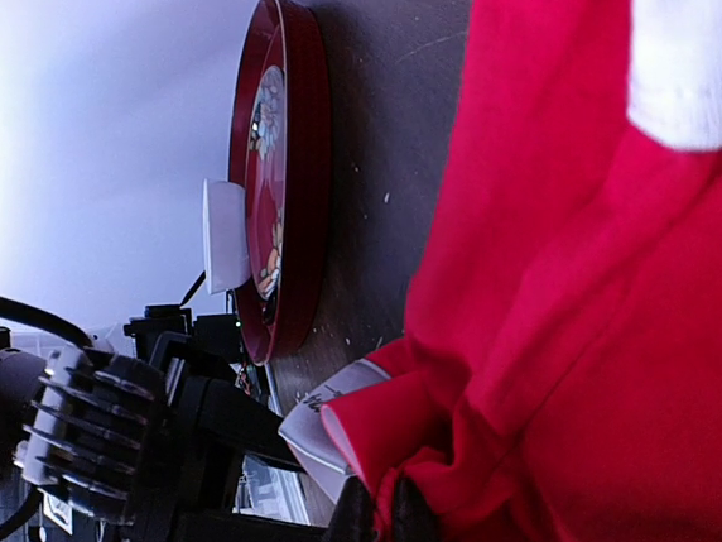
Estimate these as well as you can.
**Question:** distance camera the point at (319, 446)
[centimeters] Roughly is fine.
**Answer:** roughly 11 cm

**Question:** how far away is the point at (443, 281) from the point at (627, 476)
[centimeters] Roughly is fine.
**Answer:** roughly 6 cm

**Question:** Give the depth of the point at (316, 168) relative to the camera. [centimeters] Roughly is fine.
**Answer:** roughly 22 cm

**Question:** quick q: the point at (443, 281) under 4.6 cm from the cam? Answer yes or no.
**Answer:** no

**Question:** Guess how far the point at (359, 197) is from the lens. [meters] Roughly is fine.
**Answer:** roughly 0.19 m

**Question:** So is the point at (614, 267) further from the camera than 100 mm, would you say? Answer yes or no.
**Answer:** no

